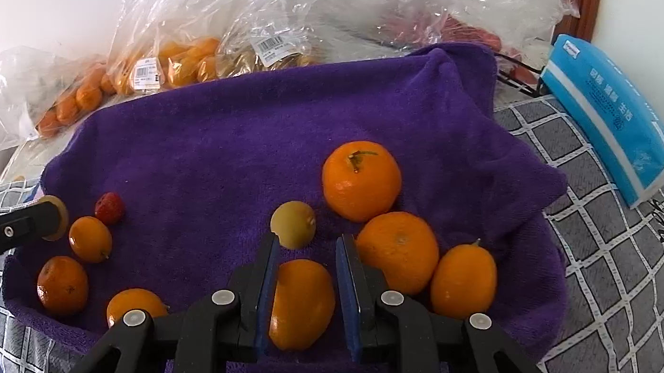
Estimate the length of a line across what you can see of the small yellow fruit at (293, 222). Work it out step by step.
True span ≈ 2.3 cm
Endpoints: (281, 205), (308, 243)
Span in pixels = √((308 - 281)² + (243 - 205)²) = 47 px
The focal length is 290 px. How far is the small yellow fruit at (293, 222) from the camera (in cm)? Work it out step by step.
Distance = focal length · true span / span in pixels = 290 · 2.3 / 47 = 14.2 cm
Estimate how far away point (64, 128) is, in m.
0.301
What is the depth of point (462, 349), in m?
0.060
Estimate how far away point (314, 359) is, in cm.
11.1
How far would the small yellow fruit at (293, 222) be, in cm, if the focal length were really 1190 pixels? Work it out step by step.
Distance = focal length · true span / span in pixels = 1190 · 2.3 / 47 = 58.2 cm
